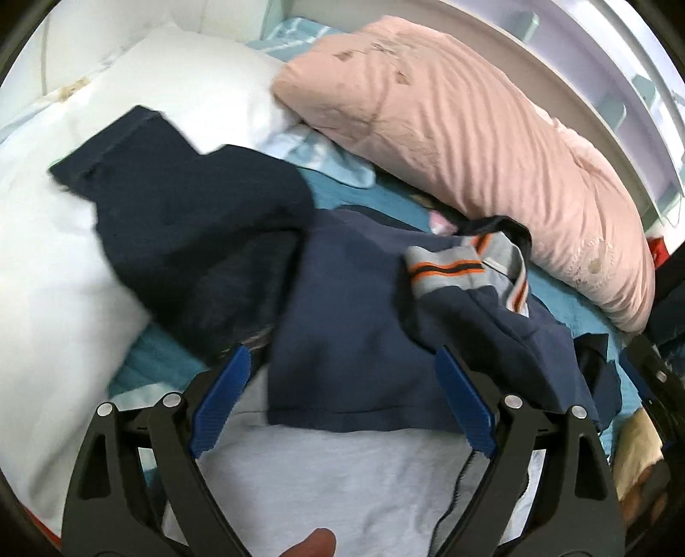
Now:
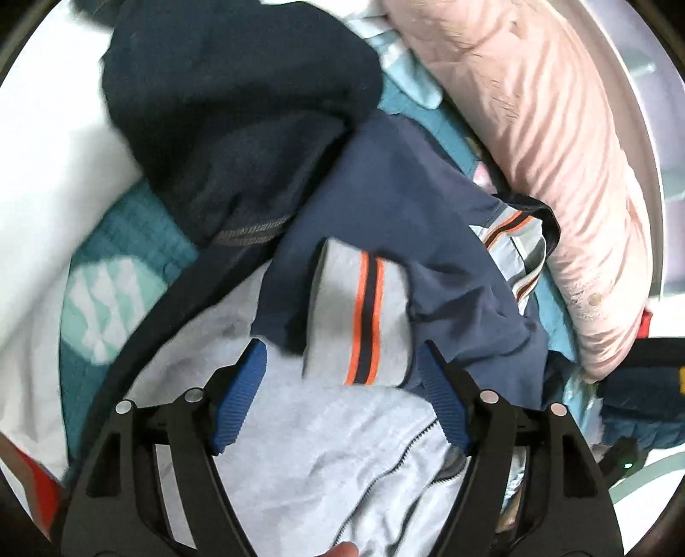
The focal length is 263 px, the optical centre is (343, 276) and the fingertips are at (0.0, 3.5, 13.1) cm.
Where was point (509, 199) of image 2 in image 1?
[466, 229]
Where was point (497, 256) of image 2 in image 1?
[477, 284]
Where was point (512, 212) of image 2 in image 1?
[471, 240]
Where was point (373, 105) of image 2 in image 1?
[313, 209]
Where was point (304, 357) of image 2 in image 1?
[320, 430]
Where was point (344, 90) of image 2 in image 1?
[282, 208]
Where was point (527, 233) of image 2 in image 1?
[495, 250]
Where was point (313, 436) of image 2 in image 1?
[353, 497]
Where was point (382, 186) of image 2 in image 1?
[345, 272]
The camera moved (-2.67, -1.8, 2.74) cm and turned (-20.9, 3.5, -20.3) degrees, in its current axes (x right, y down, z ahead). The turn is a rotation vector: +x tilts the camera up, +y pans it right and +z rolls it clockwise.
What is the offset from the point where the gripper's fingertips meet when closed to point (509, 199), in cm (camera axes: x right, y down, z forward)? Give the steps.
Match in image 1: (466, 229)
Lens distortion: too large to triangulate
Depth ≈ 25.5 cm
Right of the camera ≈ 19.6 cm
Down from the camera ≈ -9.1 cm
From the fingertips = (right, down, depth) − fingertips = (19.6, -9.1, 25.5) − (0.0, 3.5, 13.1) = (19.6, -12.6, 12.4) cm
Between the fingers? no
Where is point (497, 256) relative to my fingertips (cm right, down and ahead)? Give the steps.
Match in image 1: (477, 284)
Lens distortion: too large to triangulate
Depth ≈ 26.5 cm
Right of the camera ≈ 17.8 cm
Down from the camera ≈ -2.3 cm
From the fingertips = (right, down, depth) − fingertips = (17.8, -2.3, 26.5) − (0.0, 3.5, 13.1) = (17.8, -5.8, 13.4) cm
Between the fingers? no
